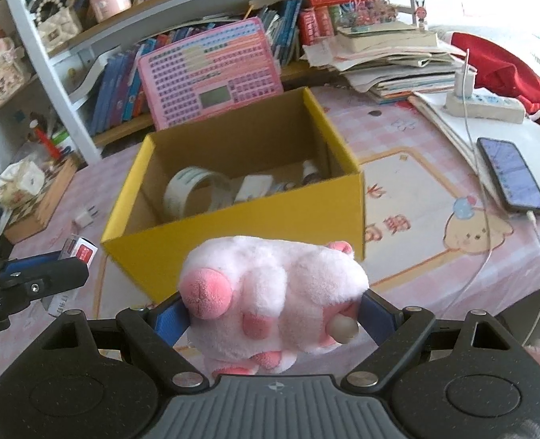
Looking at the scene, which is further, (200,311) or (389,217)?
(389,217)

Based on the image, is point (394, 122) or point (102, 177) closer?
point (394, 122)

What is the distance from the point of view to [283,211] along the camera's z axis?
0.242 meters

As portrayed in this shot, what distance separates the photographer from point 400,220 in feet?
1.090

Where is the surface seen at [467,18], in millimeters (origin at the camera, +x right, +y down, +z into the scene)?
(800, -825, 795)

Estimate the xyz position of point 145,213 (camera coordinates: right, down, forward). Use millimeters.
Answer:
(-152, -8, 341)

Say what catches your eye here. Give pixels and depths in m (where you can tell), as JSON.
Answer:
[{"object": "white plug", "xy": [85, 218], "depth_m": 0.481}, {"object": "pink plush toy", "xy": [272, 291], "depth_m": 0.112}, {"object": "tape roll", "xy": [189, 192], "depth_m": 0.330}, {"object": "phone", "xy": [511, 174], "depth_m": 0.308}, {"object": "power strip", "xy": [484, 106], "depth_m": 0.410}, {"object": "yellow cardboard box", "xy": [245, 232]}]

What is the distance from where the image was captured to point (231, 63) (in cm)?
63.2

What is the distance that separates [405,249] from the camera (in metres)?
0.302

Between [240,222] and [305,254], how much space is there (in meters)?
0.123

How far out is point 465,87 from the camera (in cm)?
41.8

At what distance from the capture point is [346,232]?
0.269 metres

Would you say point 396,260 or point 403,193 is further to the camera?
point 403,193

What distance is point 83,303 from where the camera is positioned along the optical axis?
0.355 m

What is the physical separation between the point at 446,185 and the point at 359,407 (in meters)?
0.388

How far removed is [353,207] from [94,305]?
35.6cm

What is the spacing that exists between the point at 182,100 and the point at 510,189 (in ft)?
2.225

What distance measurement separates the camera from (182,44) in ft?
1.985
